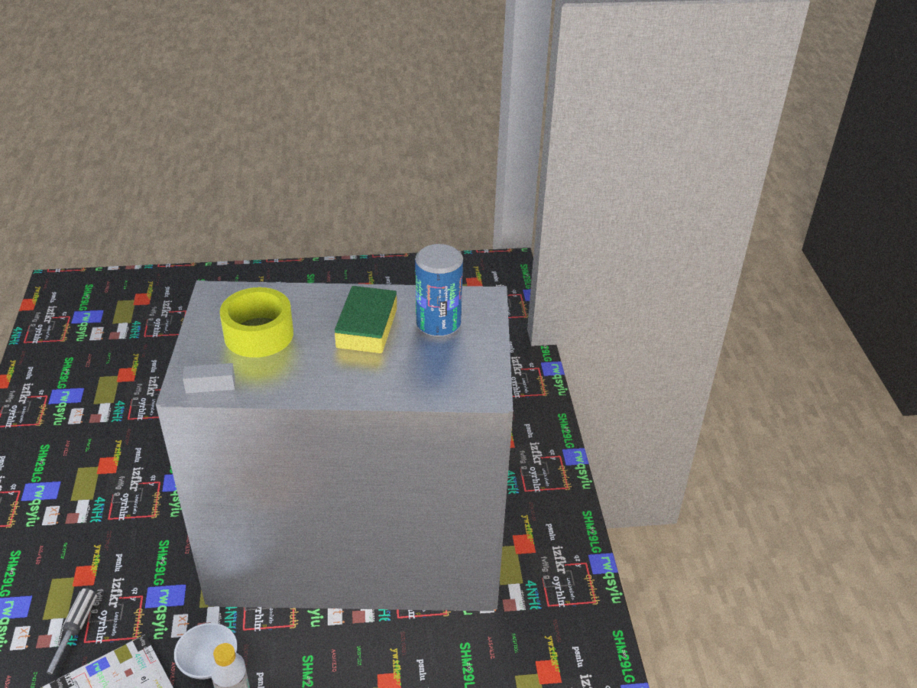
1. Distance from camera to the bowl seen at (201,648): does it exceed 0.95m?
yep
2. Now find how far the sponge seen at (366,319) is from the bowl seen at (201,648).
0.59m
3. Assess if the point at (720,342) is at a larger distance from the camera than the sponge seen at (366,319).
yep
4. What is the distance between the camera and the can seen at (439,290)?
1.40m
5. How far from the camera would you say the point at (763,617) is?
2.40m
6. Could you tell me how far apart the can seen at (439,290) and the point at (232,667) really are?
0.61m
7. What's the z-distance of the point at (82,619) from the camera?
1.60m
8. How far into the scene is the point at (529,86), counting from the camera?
2.25m
